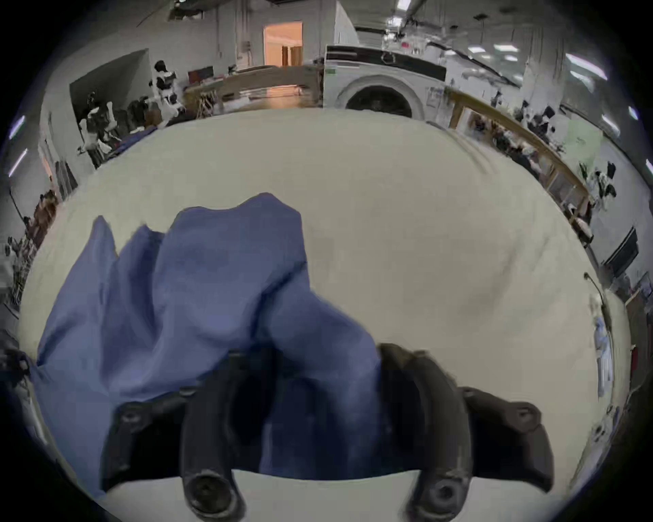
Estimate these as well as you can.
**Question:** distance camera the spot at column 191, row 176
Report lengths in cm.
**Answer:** About 22.4 cm.

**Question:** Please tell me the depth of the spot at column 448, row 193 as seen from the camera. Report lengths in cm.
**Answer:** It's 20.4 cm away.

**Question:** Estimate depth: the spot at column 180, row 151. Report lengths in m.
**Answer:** I'd estimate 0.306 m.

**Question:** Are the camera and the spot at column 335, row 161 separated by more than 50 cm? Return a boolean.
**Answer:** False

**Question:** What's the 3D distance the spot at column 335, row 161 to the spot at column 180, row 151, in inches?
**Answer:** Looks like 14.4 in.

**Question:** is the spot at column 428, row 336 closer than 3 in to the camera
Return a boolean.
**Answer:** False

